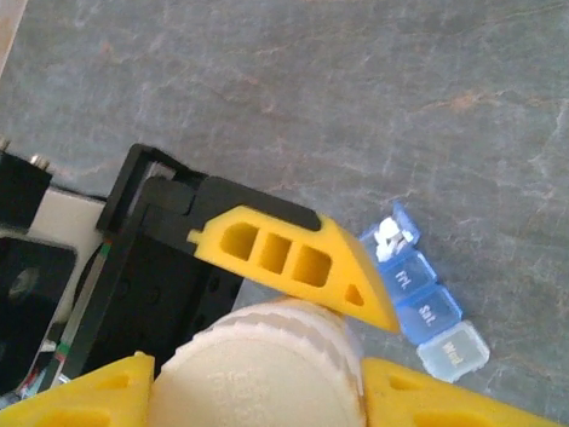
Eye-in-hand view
Input: Let me know whether the ribbed white cap at <258, 397> is farther from the camera than 18 cm.
Output: no
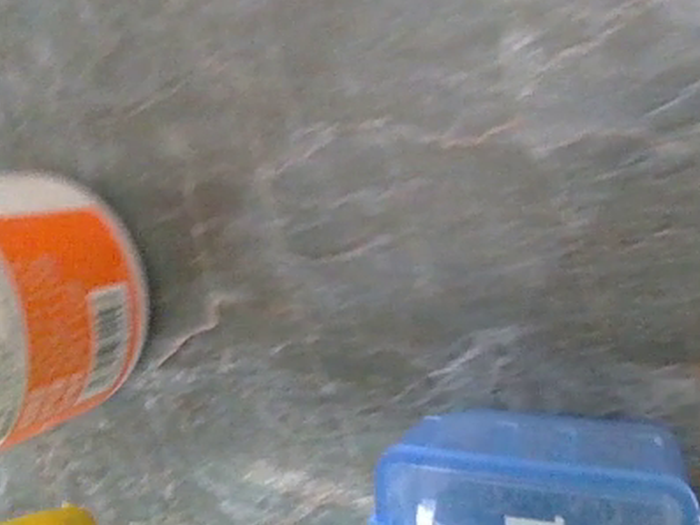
Input: Let me know whether point <164, 520> is farther from the camera than 10 cm.
Output: yes
